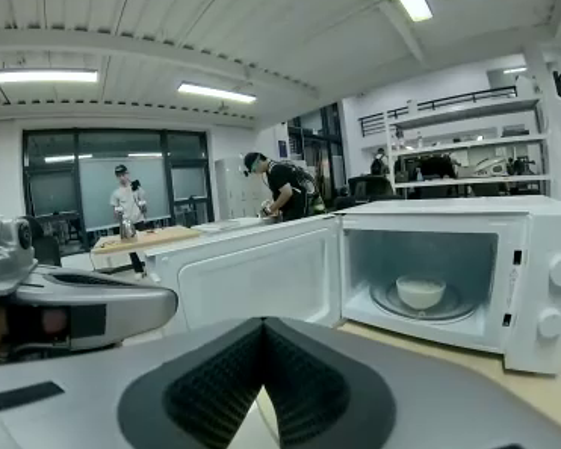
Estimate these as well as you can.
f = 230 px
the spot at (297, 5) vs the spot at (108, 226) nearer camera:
spot at (297, 5)
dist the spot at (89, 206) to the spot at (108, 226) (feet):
1.6
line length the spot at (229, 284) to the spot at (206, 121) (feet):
15.7
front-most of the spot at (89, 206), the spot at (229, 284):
spot at (229, 284)
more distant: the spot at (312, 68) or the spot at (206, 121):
spot at (206, 121)
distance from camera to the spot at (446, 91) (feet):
12.4
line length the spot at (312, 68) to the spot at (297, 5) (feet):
4.6
